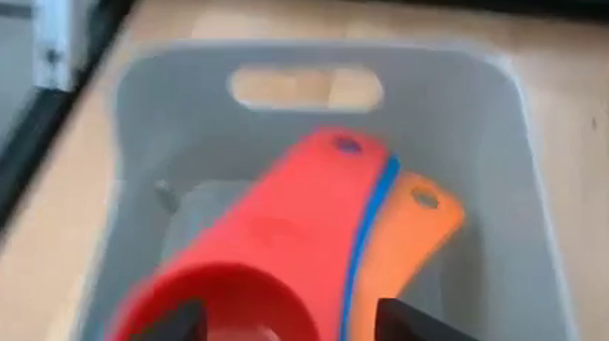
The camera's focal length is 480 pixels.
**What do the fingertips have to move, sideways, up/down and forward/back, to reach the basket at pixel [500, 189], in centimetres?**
6.8 centimeters to the right, 1.6 centimeters up, 4.6 centimeters forward.

